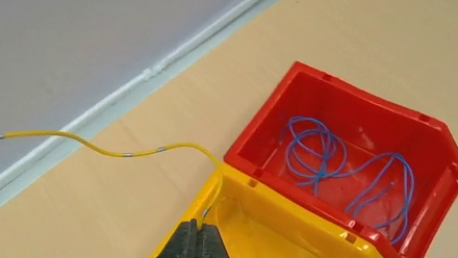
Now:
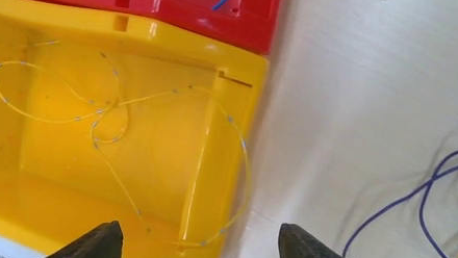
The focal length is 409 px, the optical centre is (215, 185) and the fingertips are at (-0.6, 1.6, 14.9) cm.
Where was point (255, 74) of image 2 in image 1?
out of view
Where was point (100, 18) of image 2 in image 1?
[339, 230]
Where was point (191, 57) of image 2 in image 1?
out of view
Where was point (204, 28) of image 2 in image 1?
out of view
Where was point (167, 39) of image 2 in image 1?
[371, 255]
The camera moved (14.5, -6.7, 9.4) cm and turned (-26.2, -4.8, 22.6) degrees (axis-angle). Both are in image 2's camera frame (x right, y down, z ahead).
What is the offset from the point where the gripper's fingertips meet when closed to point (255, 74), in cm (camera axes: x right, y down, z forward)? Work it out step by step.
Match in image 1: out of view, so can't triangulate
Depth by eye ≈ 20.5 cm
Right of the camera = (x - centre x) · depth / focal length = (255 - 215) · 20.5 / 409 = 2.0 cm
Down from the camera = (y - centre y) · depth / focal length = (74 - 185) · 20.5 / 409 = -5.6 cm
From the fingertips = (right, down, depth) - fingertips = (2.0, -5.6, 20.5) - (-0.6, 1.6, 14.9) = (2.6, -7.2, 5.6) cm
Between the fingers? no
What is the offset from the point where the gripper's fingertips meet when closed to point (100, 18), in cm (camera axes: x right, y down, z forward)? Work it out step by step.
Match in image 1: (339, 230)
Lens distortion: small
Corrected for the turn = (339, 230) rotated by (26.2, 4.8, -22.6) degrees = (359, -27)
Shift in x = 359 - 100 = 259 px
Pixels from centre = 359 - 215 = 144 px
Depth = (focal length · move right - pixels from centre · move ahead) / shift = (409 · 14.5 - 144 · 9.4) / 259 = (5930.5 - 1353.6) / 259 = 4576.9 / 259 = 17.7 cm
Right of the camera = (x - centre x) · depth / focal length = (100 - 215) · 17.7 / 409 = -5.0 cm
Down from the camera = (y - centre y) · depth / focal length = (18 - 185) · 17.7 / 409 = -7.2 cm
From the fingertips = (right, down, depth) - fingertips = (-5.0, -7.2, 17.7) - (-0.6, 1.6, 14.9) = (-4.4, -8.8, 2.8) cm
Between the fingers? no
